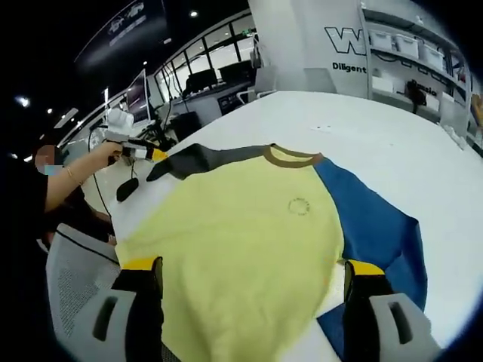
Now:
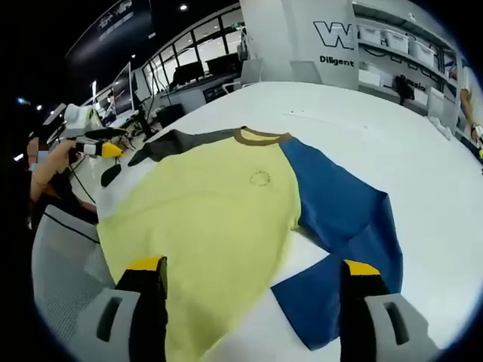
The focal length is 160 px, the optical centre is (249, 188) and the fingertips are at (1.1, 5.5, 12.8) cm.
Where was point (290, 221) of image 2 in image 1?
[335, 255]
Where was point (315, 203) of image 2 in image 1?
[356, 234]
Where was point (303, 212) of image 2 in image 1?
[346, 244]
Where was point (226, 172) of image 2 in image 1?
[261, 197]
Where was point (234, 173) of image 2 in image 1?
[270, 199]
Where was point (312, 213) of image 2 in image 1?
[354, 245]
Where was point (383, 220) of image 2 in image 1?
[413, 247]
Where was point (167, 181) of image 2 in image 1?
[194, 203]
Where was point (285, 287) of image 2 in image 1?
[330, 318]
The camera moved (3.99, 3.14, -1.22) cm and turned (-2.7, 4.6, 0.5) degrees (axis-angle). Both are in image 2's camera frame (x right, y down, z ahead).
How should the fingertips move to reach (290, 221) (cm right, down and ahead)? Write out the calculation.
In image 1: (335, 255)
Lens distortion: too large to triangulate
Depth by eye ≈ 18.1 cm
Right of the camera ≈ 4.9 cm
Down from the camera ≈ 3.9 cm
Offset = (right, down, depth) − fingertips = (4.9, 3.9, 18.1) − (1.1, 5.5, 12.8) = (3.8, -1.6, 5.3) cm
Is that point where the fingertips would close? no
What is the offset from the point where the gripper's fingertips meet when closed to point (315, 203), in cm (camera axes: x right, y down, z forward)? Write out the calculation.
In image 1: (356, 234)
Lens distortion: too large to triangulate
Depth by eye ≈ 19.7 cm
Right of the camera ≈ 8.6 cm
Down from the camera ≈ 2.0 cm
Offset = (right, down, depth) − fingertips = (8.6, 2.0, 19.7) − (1.1, 5.5, 12.8) = (7.5, -3.5, 6.9) cm
Is that point where the fingertips would close? no
